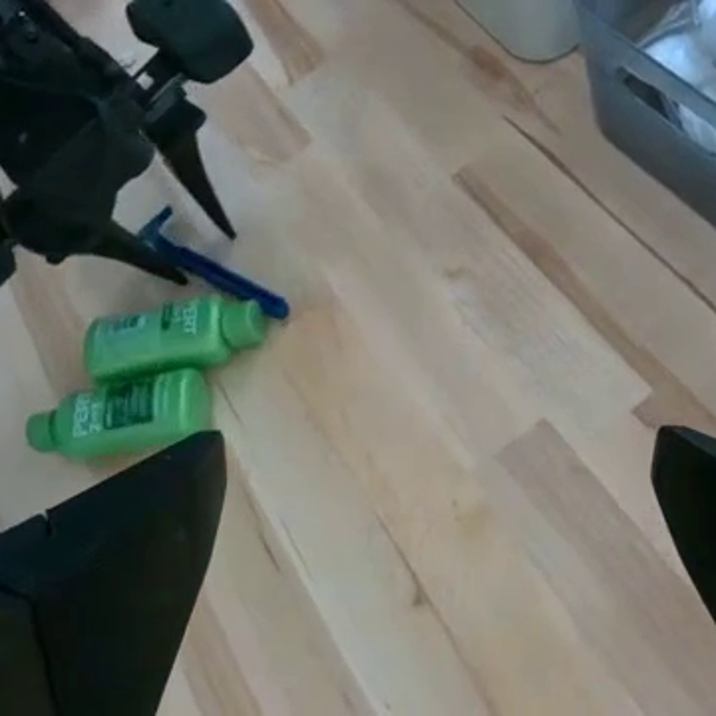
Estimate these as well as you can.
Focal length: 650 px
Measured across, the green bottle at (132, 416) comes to 0.04m.
